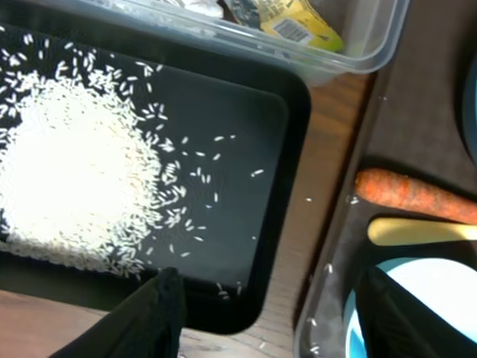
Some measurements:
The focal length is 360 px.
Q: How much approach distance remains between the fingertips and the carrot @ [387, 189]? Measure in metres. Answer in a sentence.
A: In the gripper's forward direction, the gap from the tips to the carrot @ [387, 189] measures 0.160 metres.
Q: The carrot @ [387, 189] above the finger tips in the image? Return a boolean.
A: True.
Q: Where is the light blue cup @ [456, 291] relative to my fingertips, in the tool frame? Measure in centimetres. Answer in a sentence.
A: You'd move 13.7 centimetres to the right, 12.8 centimetres down and 11.9 centimetres forward.
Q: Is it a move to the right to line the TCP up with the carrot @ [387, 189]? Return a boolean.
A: True
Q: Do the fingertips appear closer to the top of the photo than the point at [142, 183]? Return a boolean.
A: False.
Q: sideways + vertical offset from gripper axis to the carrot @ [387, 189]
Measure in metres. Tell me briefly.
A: Go 0.089 metres to the right and 0.067 metres down.
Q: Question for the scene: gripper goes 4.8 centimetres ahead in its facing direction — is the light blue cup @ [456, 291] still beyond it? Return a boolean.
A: True
